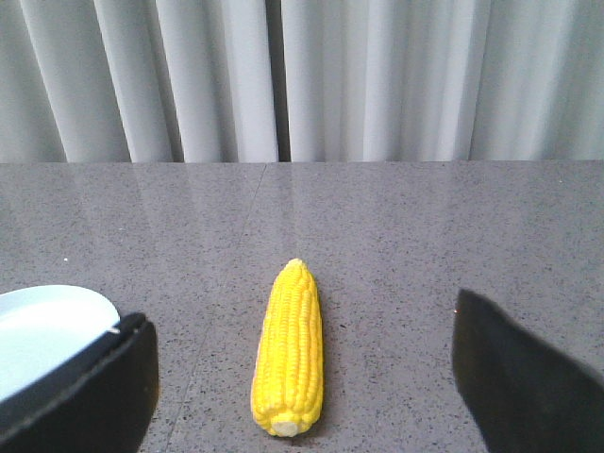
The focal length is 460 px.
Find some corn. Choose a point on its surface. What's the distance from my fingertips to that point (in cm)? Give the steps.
Where the fingertips would meet: at (310, 343), depth ≈ 11.7 cm
Corn: at (288, 377), depth ≈ 32.2 cm
Forward = object depth - fingertip depth = 32.2 - 11.7 = 20.5 cm
Right of the fingertips ≈ -1.0 cm
Down from the fingertips ≈ 7.9 cm
Total distance = √(forward² + right² + down²) = √(20.5² + (-1.0)² + 7.9²) = 22.0 cm
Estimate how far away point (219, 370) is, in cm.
38.7
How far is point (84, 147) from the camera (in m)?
0.77
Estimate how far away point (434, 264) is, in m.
0.49
